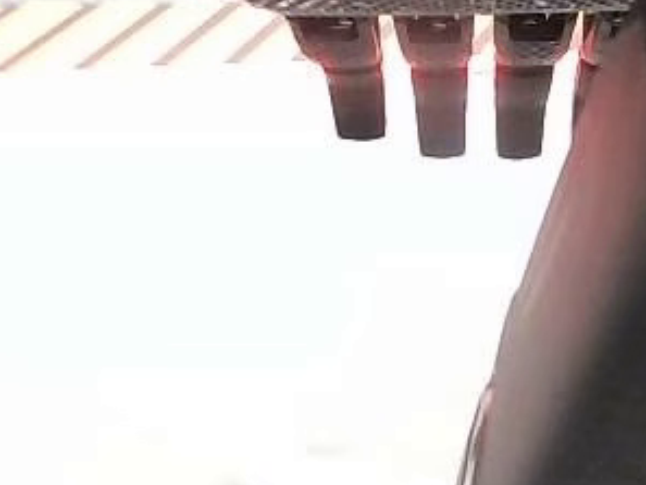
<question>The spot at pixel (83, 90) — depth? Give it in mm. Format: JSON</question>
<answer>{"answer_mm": 627}</answer>
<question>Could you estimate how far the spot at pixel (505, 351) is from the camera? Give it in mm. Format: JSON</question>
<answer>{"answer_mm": 84}</answer>
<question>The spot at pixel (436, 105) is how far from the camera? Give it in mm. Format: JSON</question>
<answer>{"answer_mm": 153}</answer>
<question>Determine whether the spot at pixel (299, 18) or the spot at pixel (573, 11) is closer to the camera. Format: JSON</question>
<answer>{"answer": "spot at pixel (573, 11)"}</answer>
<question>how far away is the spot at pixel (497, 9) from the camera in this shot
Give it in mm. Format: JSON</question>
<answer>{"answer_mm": 81}</answer>
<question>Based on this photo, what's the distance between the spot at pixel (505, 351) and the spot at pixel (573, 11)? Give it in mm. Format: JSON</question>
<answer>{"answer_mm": 49}</answer>
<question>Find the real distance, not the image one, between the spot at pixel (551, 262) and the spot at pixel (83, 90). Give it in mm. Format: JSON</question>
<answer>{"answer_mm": 616}</answer>
